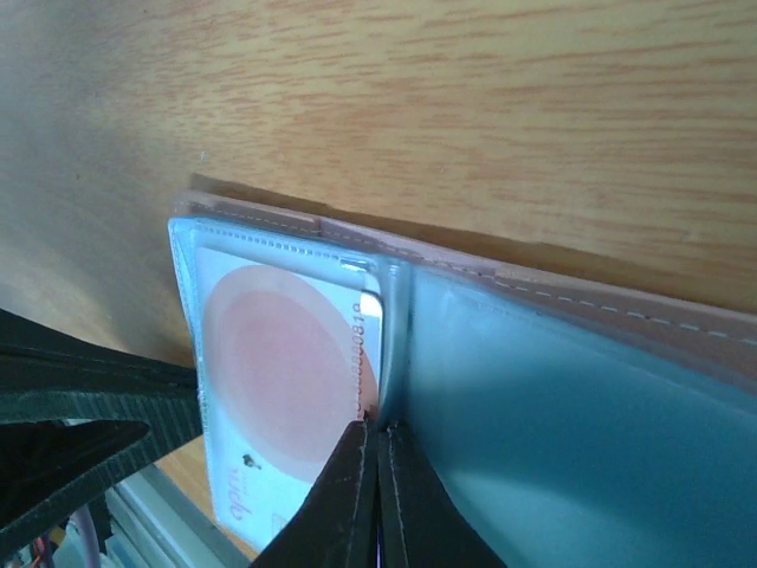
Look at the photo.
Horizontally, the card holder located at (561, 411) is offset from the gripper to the right.
